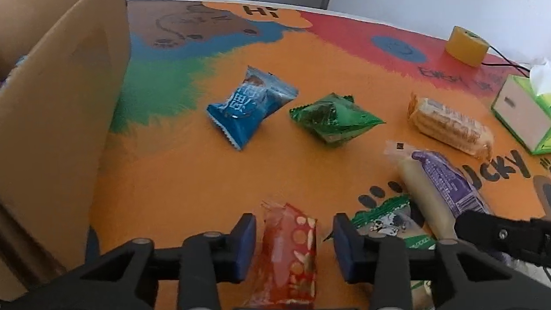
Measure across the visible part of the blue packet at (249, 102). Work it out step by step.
Physical size ≈ 5.5 cm
Edge pixels: (221, 130), (277, 77)
Apparent size = √((277 - 221)² + (130 - 77)²) = 77 px
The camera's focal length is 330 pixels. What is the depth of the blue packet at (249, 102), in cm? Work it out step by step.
Depth = focal length · physical size / apparent size = 330 · 5.5 / 77 = 23.6 cm
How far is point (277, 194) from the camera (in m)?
0.197
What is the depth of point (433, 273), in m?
0.089
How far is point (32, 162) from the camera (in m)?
0.078
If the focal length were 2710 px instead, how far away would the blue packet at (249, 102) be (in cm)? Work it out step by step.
Depth = focal length · physical size / apparent size = 2710 · 5.5 / 77 = 193.6 cm
